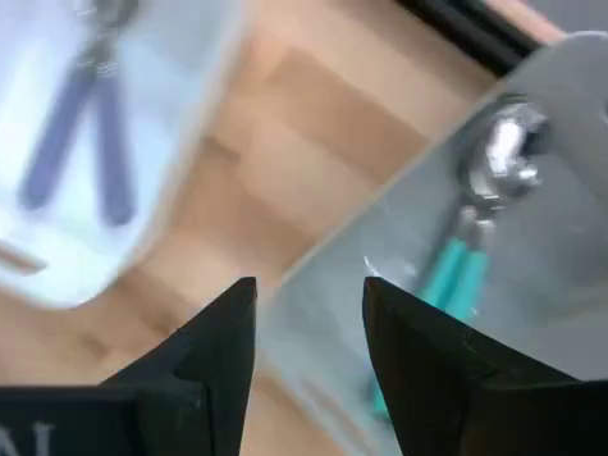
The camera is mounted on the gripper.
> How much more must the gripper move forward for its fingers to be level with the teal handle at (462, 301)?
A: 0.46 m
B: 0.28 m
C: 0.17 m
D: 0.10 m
D
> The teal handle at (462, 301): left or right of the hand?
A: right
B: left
A
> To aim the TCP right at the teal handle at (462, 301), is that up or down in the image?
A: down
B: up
A
